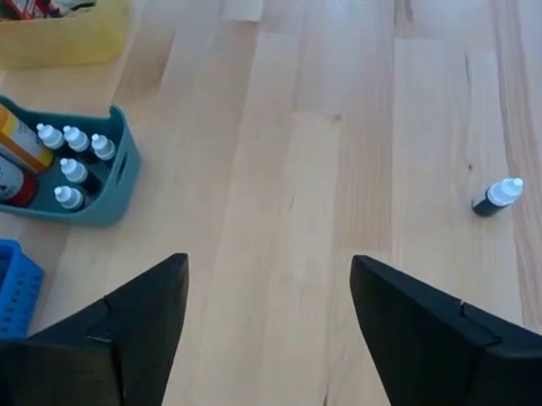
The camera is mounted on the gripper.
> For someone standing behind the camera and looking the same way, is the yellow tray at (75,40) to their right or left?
Left.
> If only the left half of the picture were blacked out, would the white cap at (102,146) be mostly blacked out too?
Yes.
